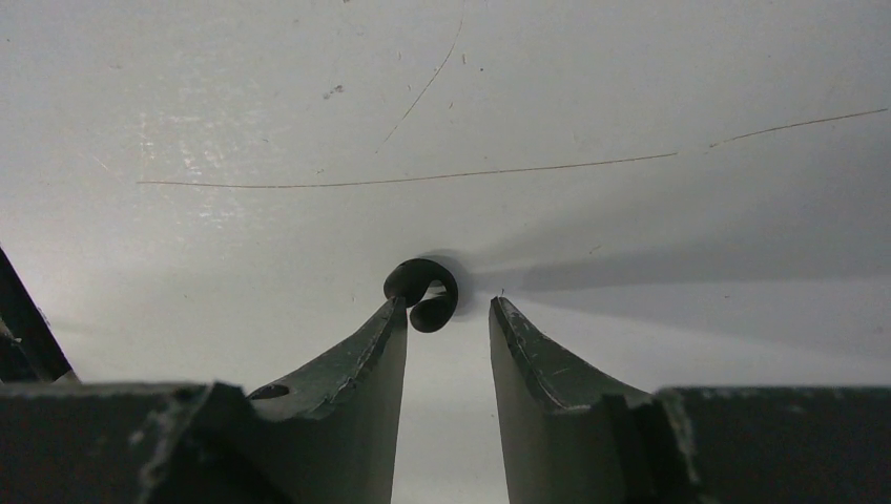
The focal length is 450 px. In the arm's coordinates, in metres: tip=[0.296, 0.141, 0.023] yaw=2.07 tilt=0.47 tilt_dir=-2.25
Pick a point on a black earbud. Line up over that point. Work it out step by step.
Black earbud: at (418, 275)
Where the gripper would land: (453, 290)
Gap right in the image ≈ -0.012 m
Gap up in the image ≈ 0.005 m
Image right, in the arm's axes = (cos(yaw), sin(yaw)) = (cos(2.07), sin(2.07)) = (-0.479, 0.878)
Image up, in the arm's axes = (-sin(yaw), cos(yaw)) = (-0.878, -0.479)
Move = gap right * image right + gap up * image up = -0.012 * (-0.479, 0.878) + 0.005 * (-0.878, -0.479) = (0.001, -0.013) m
Goal = tip + move = (0.296, 0.141) + (0.001, -0.013) = (0.297, 0.128) m
Distance to move = sqrt(0.001^2 + (-0.013)^2) = 0.013 m
Lined up already (within 0.02 m)? 0.013 < 0.02, so yes
